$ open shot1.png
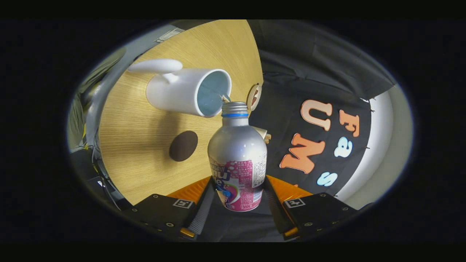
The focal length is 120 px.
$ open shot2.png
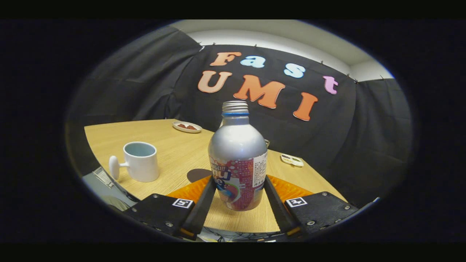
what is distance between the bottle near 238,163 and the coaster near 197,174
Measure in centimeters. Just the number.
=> 26.0
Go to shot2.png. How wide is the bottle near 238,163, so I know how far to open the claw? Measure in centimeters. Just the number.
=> 6.2
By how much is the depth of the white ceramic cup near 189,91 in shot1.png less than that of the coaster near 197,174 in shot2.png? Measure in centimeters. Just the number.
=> 19.7
